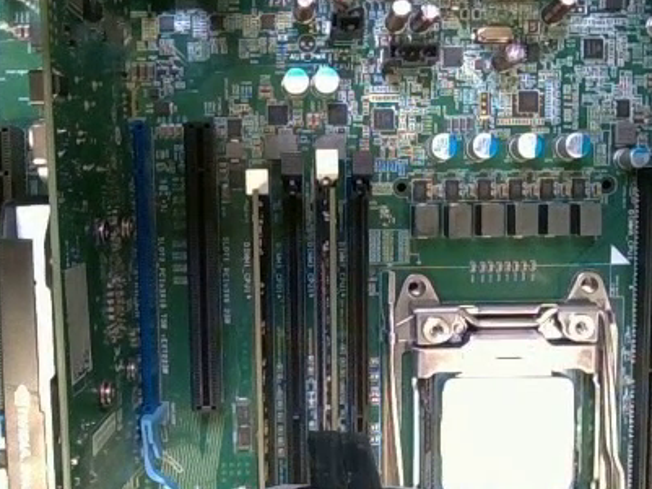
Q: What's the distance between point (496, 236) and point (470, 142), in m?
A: 0.030 metres
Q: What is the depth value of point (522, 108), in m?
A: 0.207 metres
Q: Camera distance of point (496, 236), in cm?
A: 20.3 centimetres
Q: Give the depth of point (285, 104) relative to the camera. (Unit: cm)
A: 20.2 centimetres
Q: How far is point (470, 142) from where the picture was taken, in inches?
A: 8.0 inches
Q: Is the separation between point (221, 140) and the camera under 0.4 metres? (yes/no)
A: Yes
